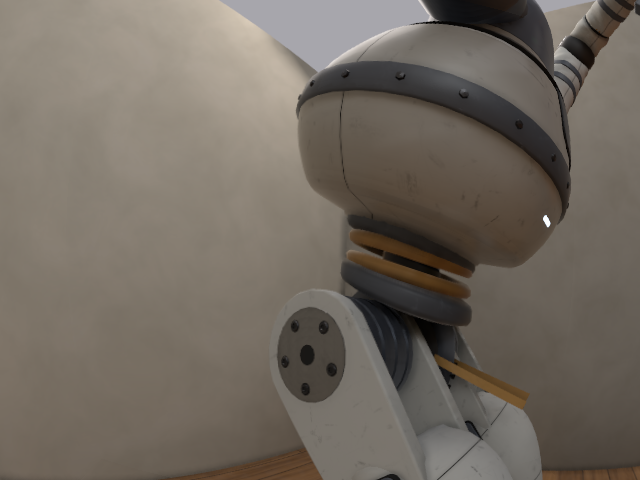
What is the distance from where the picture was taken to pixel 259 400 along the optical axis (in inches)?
52.41

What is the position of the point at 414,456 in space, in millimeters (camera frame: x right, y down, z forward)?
(58, 132, 161)

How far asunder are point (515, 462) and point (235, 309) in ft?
4.050

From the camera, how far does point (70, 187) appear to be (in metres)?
0.858

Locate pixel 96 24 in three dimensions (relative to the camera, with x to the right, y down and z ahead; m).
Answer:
(-0.936, -0.903, 0.909)

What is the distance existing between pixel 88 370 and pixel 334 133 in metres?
1.103

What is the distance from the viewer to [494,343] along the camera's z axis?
4.123ft

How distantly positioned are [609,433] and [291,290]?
1662mm

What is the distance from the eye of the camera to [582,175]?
111.9 centimetres

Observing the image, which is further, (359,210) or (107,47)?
(107,47)

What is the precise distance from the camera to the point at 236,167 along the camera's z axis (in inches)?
56.41

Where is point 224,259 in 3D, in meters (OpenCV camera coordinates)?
(-0.403, 0.082, 1.322)

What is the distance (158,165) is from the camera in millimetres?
1134

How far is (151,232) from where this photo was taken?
1086mm

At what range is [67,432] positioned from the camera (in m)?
0.698

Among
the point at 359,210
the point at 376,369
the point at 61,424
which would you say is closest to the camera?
the point at 376,369

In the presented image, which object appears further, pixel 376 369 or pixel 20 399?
pixel 20 399

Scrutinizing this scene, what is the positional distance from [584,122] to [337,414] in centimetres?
172.4

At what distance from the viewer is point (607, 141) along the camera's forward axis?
1041 millimetres

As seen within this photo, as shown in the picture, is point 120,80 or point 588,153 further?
point 588,153

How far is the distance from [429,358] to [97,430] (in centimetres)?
114.3

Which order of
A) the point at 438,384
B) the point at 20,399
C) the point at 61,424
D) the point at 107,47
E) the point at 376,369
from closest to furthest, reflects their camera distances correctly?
1. the point at 376,369
2. the point at 438,384
3. the point at 20,399
4. the point at 61,424
5. the point at 107,47

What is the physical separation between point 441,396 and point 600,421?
1363mm
